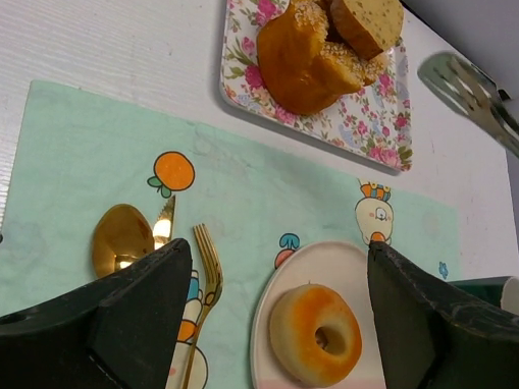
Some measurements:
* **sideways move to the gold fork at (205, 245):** left by 6.6 cm
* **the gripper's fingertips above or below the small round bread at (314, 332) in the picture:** above
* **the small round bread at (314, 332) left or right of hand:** right
